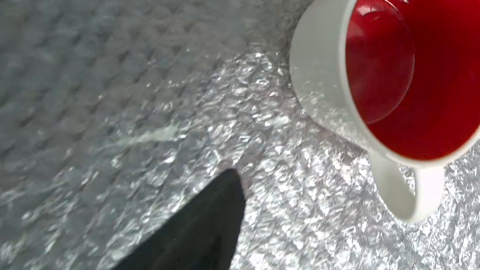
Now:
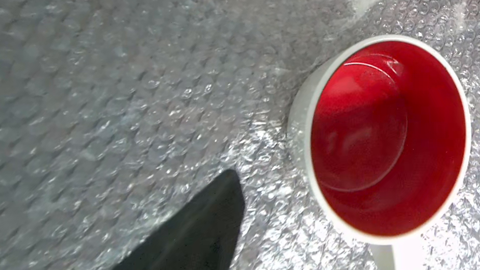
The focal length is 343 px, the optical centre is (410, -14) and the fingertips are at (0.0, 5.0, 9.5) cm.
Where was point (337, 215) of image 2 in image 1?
[367, 130]
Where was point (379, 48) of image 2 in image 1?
out of view
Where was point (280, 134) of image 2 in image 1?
[280, 59]
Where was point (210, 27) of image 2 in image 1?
out of view
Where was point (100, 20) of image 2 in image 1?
out of view
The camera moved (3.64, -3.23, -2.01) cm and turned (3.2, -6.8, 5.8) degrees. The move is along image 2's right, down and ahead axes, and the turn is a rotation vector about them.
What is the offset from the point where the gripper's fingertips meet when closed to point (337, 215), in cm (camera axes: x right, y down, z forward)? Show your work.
Same point in image 1: (367, 130)
Lens distortion: small
With the camera's turn undone = (367, 130) rotated by (-3.2, 6.8, -5.8) degrees = (423, 154)
Parallax in x = 423 - 337 = 86 px
Pixels from centre = 423 - 410 = 13 px
Depth = (focal length * move right - pixels from centre * move ahead) / parallax = (343 * 3.64 - 13 * (-2.01)) / 86 = (1248.52 - (-26.13)) / 86 = 1274.65 / 86 = 14.8 cm
Right of the camera ~ -3.2 cm
Down from the camera ~ 9.2 cm
From the fingertips = (right, down, depth) - fingertips = (-3.2, 9.2, 14.8) - (0.0, 5.0, 9.5) = (-3.2, 4.2, 5.3) cm
Between the fingers? no
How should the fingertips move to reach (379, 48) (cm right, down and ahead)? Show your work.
Same point in image 1: out of view, so can't triangulate
Estimated depth ~ 19.1 cm
Right of the camera ~ -1.7 cm
Down from the camera ~ 3.2 cm
From the fingertips = (right, down, depth) - fingertips = (-1.7, 3.2, 19.1) - (0.0, 5.0, 9.5) = (-1.7, -1.8, 9.6) cm
Between the fingers? no
